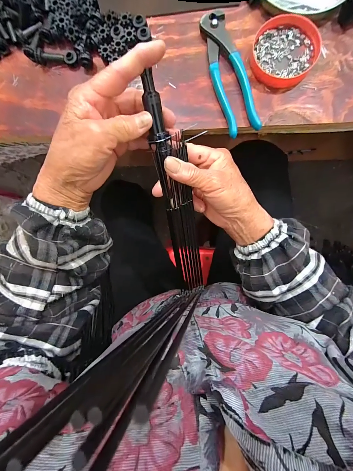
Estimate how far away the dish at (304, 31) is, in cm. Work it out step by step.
Opposite edges: (285, 13), (285, 89)
Physical span ≈ 9.7 cm
Span in pixels = 89 - 13 = 76 px
Focal length ≈ 210 px
Distance from the camera = focal length · physical span / span in pixels = 210 · 9.7 / 76 = 26.8 cm
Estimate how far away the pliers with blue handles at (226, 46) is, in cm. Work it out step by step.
Opposite edges: (216, 9), (252, 128)
Physical span ≈ 16.1 cm
Span in pixels = √((252 - 216)² + (128 - 9)²) = 124 px
Distance from the camera = focal length · physical span / span in pixels = 210 · 16.1 / 124 = 27.3 cm
